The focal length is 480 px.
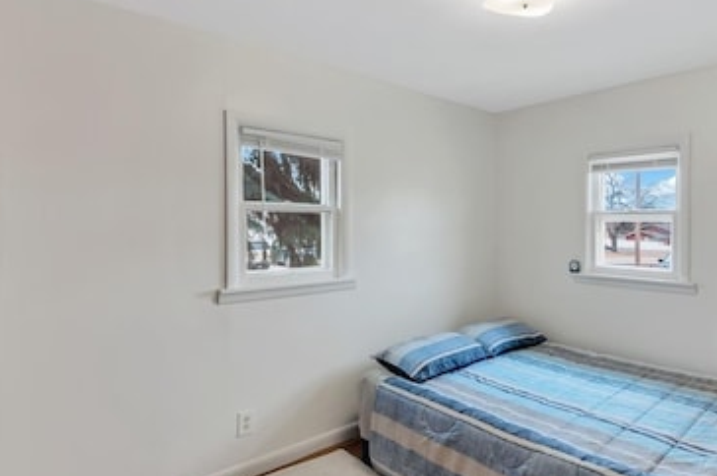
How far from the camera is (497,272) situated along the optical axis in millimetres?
3881

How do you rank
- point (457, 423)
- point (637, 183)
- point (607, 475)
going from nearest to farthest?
point (607, 475) < point (457, 423) < point (637, 183)

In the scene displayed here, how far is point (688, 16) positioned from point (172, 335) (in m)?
2.81

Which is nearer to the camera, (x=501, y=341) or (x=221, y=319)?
(x=221, y=319)

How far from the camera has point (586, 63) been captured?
2572mm

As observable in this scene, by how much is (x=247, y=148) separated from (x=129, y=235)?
702 millimetres

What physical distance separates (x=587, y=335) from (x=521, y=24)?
85.7 inches

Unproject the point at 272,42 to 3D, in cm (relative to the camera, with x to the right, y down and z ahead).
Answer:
(-42, -105, 263)

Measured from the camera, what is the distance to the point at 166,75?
8.03 feet

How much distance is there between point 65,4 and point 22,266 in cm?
108

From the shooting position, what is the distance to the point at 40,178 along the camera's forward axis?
2.23m

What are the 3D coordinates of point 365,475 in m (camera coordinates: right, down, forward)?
(0.08, 1.24, 2.71)

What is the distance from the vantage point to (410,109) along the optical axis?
10.9ft

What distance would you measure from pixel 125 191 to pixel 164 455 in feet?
4.04

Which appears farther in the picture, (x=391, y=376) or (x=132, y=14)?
(x=391, y=376)

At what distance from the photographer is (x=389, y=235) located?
3.27m

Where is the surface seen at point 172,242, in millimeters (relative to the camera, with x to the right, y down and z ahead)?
(-831, 5, 2520)

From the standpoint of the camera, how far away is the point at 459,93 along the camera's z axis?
3.35 metres

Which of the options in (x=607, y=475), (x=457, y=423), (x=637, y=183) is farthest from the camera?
(x=637, y=183)

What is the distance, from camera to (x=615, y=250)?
10.1 ft

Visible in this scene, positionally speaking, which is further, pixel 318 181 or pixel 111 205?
pixel 318 181

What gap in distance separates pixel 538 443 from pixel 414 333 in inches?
58.0

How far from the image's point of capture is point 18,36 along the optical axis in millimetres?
2154
